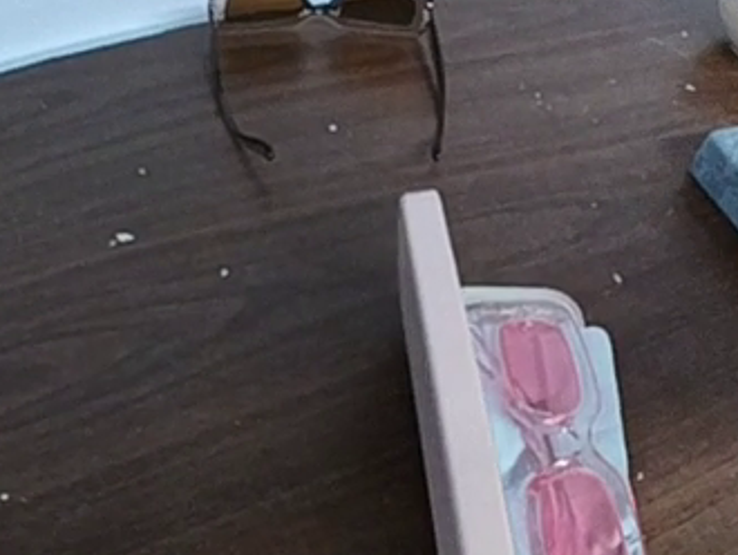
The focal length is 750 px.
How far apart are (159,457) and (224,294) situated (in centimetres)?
8.7

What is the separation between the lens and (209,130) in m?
0.414

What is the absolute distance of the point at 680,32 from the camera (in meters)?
0.574

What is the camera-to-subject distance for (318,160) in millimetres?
409

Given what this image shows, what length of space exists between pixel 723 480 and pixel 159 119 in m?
0.352

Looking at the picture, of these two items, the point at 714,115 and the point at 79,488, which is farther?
the point at 714,115

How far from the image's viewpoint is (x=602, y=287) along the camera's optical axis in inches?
14.81

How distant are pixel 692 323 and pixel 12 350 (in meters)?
0.332

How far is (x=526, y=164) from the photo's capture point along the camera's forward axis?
0.430 meters

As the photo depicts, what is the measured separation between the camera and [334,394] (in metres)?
0.316

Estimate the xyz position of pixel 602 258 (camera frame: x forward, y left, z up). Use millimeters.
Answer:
(389, -124, 11)

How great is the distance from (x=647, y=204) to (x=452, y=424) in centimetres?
26.0

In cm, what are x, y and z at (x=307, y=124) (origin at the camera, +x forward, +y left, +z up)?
(42.8, 3.5, 8.8)

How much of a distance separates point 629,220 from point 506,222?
77 millimetres

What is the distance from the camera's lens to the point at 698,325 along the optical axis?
1.208ft

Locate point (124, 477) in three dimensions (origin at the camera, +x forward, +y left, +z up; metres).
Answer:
(0.278, 0.096, -0.078)

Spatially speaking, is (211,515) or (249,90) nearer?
(211,515)

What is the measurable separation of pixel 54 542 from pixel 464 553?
6.25 inches

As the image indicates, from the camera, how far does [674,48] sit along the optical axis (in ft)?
1.812

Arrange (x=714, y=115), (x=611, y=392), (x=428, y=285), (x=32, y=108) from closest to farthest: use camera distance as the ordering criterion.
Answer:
(x=428, y=285) < (x=611, y=392) < (x=32, y=108) < (x=714, y=115)

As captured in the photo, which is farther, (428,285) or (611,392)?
(611,392)

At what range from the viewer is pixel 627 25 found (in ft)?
1.848

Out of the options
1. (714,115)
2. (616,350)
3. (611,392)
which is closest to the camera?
(611,392)
